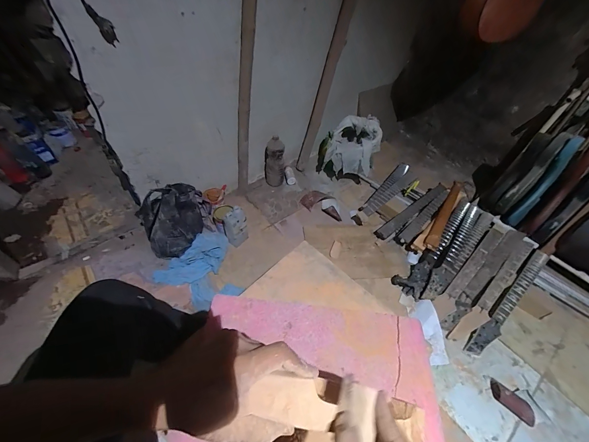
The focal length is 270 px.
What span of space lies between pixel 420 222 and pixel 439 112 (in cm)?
94.6

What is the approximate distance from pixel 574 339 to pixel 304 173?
1.476 metres

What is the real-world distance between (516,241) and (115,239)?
6.285 feet

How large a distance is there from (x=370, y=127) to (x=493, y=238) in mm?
845

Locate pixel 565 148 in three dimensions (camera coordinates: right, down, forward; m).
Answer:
(1.164, -0.310, 1.141)

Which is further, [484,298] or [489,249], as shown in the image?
[489,249]

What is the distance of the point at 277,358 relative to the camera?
0.825ft

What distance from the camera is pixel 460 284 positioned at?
114.2 cm

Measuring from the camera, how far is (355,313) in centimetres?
70.2

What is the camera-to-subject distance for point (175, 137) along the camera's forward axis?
4.083ft

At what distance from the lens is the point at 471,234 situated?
133.8cm

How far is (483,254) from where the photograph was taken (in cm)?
124.1

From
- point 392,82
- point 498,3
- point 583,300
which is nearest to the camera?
point 498,3

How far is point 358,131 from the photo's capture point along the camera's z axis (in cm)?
153.2

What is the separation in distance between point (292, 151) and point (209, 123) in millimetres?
573

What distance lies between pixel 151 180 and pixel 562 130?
6.186 feet

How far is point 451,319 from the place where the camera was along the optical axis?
1087 mm

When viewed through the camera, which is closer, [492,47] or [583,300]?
[583,300]

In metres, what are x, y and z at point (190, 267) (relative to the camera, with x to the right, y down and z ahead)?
(-0.458, 0.206, 1.170)

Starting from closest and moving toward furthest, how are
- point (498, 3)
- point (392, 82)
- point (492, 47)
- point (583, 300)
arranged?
point (498, 3) → point (583, 300) → point (492, 47) → point (392, 82)

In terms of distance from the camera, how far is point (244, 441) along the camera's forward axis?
238 mm

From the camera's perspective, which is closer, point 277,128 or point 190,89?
point 190,89

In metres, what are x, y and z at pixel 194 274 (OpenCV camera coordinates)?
(-0.439, 0.233, 1.167)
